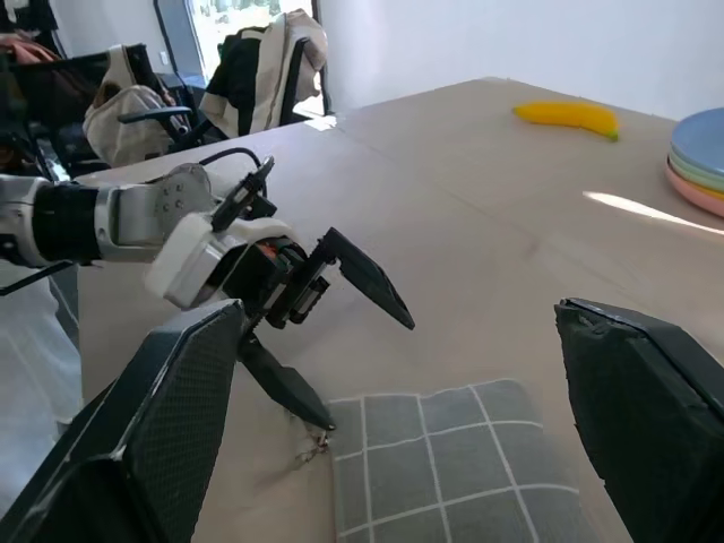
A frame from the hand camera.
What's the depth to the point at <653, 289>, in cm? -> 35.4
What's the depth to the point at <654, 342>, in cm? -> 7.1
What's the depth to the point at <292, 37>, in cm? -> 114.2
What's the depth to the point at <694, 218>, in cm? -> 42.8
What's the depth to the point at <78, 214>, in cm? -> 32.0
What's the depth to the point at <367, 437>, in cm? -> 26.4
